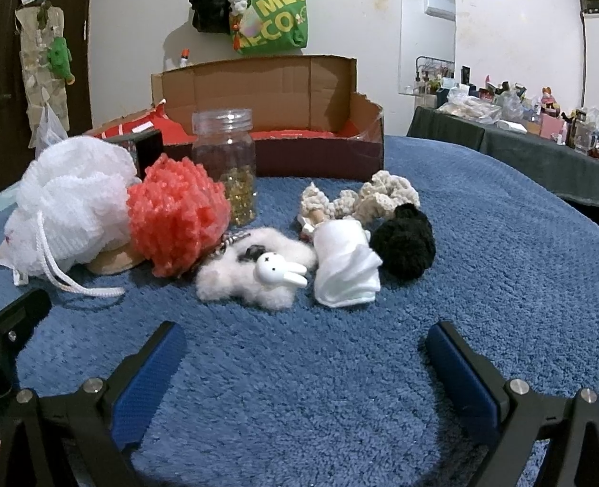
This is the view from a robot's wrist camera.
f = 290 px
How far does the camera sit from the cardboard box seen at (319, 148) (mm)?
=> 252 mm
Estimate the camera's range to the surface at (461, 427). Use mm.
=> 71 mm
Work out how far the surface at (255, 40) is from the camera's viewpoint. Use mm.
=> 1023 mm
Distance of the surface at (116, 399) from the lens (mm)?
=> 60 mm
Of the surface at (162, 263) and the surface at (211, 38), which one is farther from the camera?
=> the surface at (211, 38)
